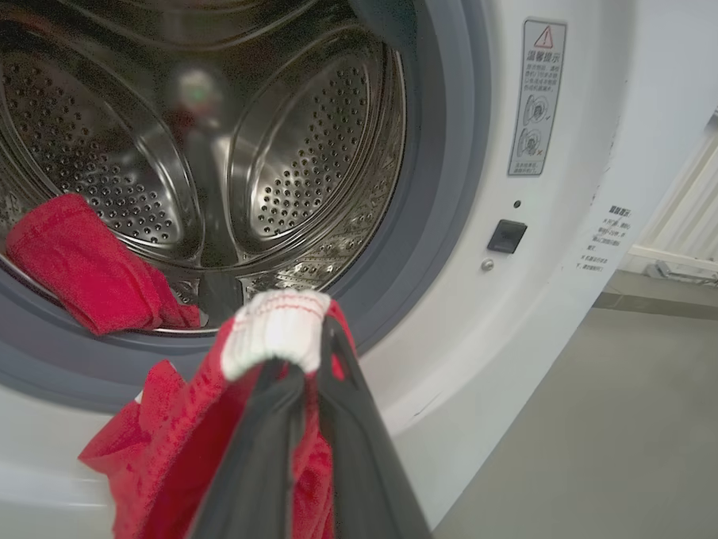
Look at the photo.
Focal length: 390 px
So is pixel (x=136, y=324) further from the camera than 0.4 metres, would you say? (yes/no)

no

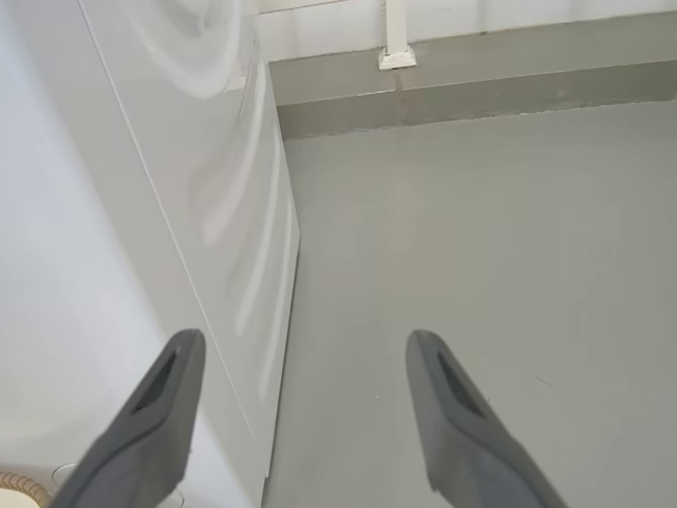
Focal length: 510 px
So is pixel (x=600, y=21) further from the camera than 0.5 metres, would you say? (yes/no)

yes

